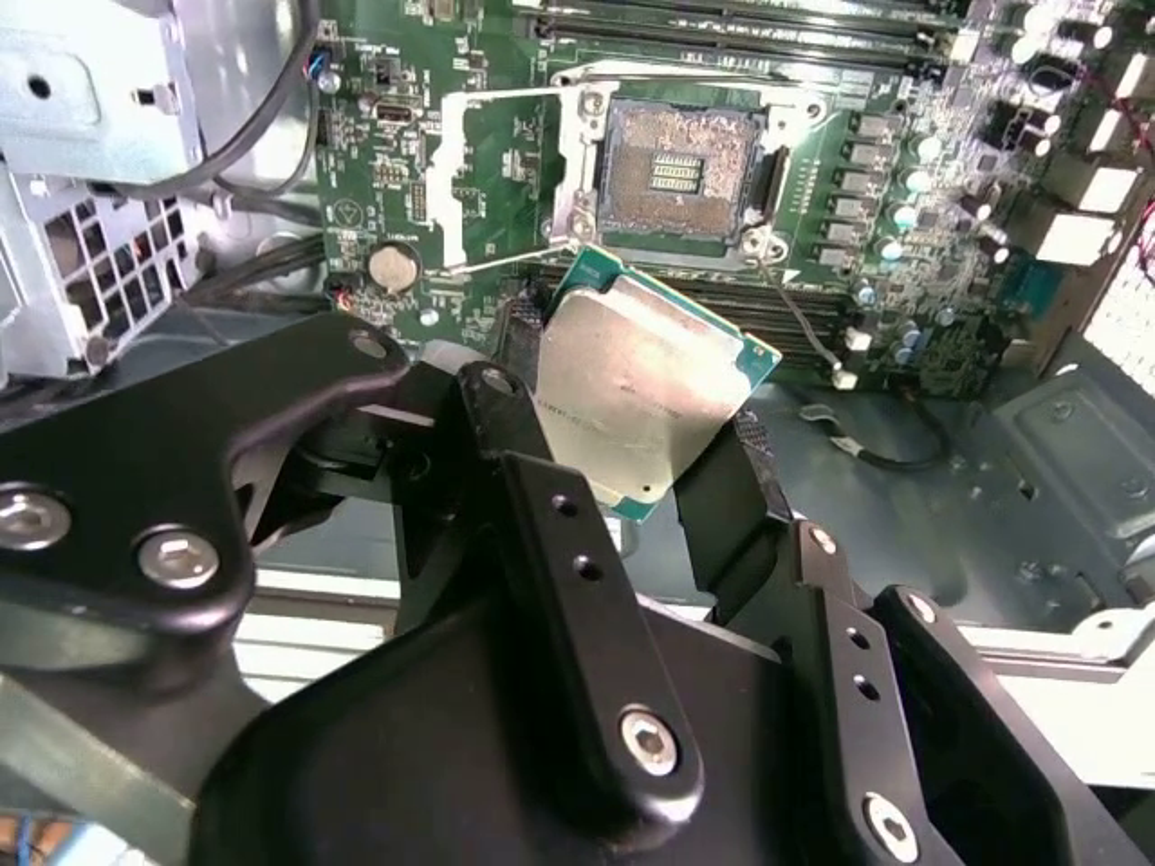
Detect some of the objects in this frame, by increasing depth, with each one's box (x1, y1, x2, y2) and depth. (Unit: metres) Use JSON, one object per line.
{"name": "black cable", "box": [117, 0, 321, 198], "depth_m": 0.219}
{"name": "green computer motherboard", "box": [318, 0, 1137, 397], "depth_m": 0.274}
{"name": "black cable", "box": [215, 81, 319, 202], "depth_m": 0.304}
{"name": "black cable", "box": [182, 189, 323, 227], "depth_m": 0.310}
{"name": "black cable", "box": [799, 393, 951, 473], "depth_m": 0.317}
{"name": "black cable", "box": [202, 287, 334, 318], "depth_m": 0.334}

